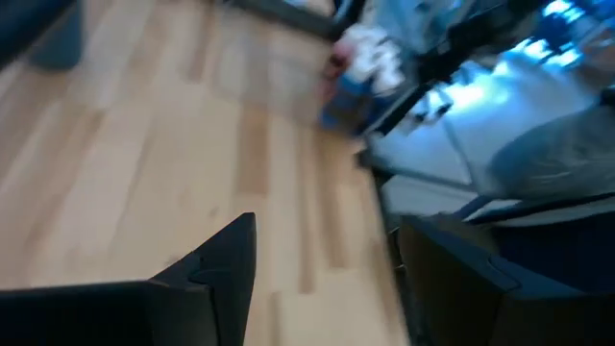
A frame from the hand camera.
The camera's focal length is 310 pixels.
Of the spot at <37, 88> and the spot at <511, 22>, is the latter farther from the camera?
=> Yes
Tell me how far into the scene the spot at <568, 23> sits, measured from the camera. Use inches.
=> About 157.8 inches
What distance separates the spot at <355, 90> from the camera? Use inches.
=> About 15.6 inches
